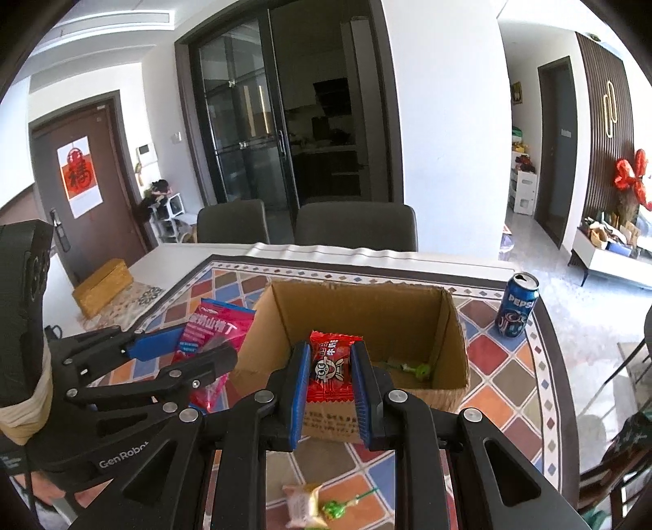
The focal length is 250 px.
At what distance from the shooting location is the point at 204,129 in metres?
1.52

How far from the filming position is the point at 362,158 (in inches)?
58.54

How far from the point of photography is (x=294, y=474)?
244 millimetres

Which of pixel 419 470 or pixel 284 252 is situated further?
pixel 284 252

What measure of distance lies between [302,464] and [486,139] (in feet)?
4.66

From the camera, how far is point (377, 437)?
64mm

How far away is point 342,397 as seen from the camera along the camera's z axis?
0.11 m

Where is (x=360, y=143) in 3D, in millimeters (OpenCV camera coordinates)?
(198, -876, 1429)

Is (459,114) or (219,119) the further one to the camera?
(219,119)

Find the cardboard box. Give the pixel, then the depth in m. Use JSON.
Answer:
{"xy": [452, 326], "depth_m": 0.245}

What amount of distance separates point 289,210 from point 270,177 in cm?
27.9

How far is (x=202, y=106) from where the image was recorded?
140.3 centimetres

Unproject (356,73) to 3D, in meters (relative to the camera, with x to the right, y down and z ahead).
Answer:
(0.163, -1.255, 1.134)

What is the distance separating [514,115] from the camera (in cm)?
242.3

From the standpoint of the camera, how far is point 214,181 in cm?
177.9

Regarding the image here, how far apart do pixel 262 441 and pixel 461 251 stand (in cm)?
152.0

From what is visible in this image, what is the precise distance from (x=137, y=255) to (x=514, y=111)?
527.9 centimetres

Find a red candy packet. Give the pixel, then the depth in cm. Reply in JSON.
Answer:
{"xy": [330, 367], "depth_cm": 11.4}
